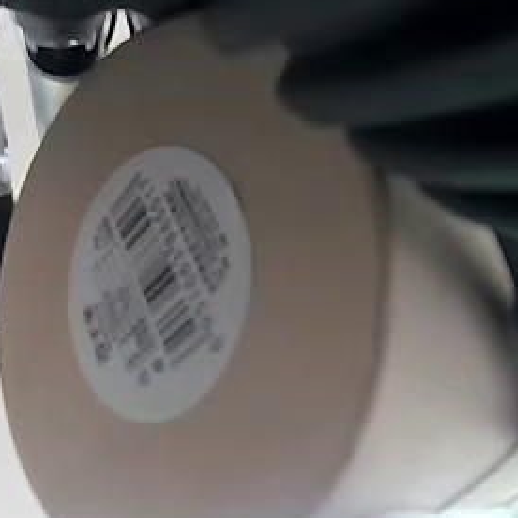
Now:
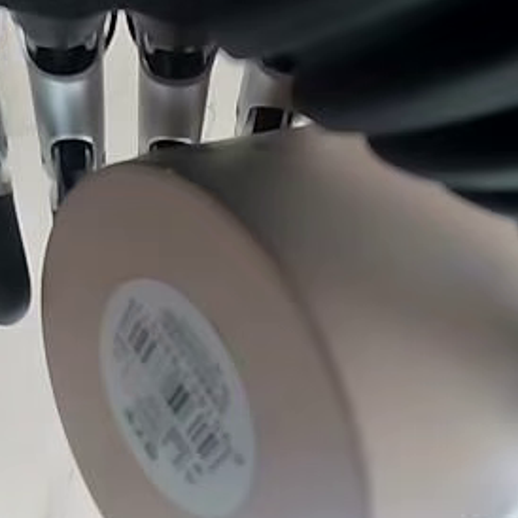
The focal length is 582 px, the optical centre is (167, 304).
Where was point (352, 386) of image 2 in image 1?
moved
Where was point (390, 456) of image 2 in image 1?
moved
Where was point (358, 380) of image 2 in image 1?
moved
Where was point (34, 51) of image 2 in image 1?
on the gripper
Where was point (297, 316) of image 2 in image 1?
moved
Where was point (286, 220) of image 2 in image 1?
moved
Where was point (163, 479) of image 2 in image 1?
moved
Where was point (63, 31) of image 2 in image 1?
on the gripper
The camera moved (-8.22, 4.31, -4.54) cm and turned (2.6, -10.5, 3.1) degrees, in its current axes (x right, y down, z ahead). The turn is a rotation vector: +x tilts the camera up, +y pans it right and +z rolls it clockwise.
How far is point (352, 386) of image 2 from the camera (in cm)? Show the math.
Same point in image 1: it moved, so can't triangulate
Estimated depth ≈ 7.5 cm
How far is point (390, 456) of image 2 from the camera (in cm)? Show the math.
Same point in image 1: it moved, so can't triangulate
Estimated depth ≈ 7.5 cm
